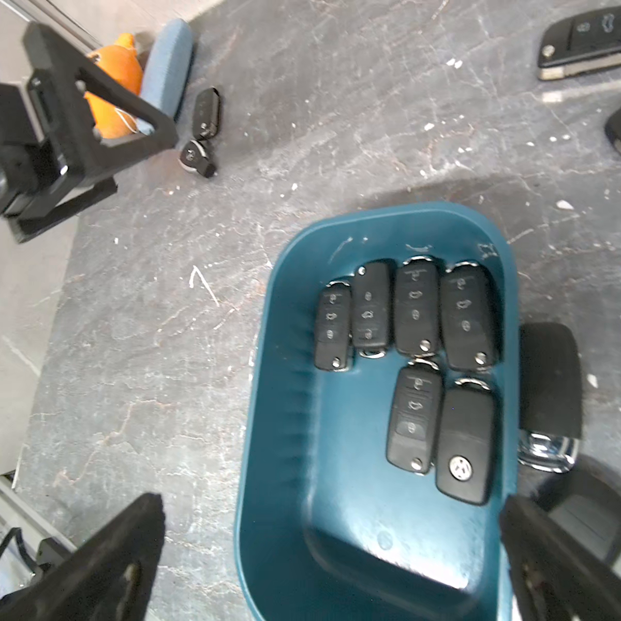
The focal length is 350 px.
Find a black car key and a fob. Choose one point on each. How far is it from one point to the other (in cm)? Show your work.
Black car key: pixel (415, 408), depth ≈ 23.1 cm
Fob: pixel (609, 37), depth ≈ 21.5 cm
Offset in the image plane ≈ 24.7 cm
Depth offset = 23.1 − 21.5 = 1.6 cm
Total distance = √(offset in the image plane² + depth offset²) = √(24.7² + 1.6²) = 24.8 cm
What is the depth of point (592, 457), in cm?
19.7
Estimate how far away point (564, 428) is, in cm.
19.4
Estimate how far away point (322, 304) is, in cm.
28.7
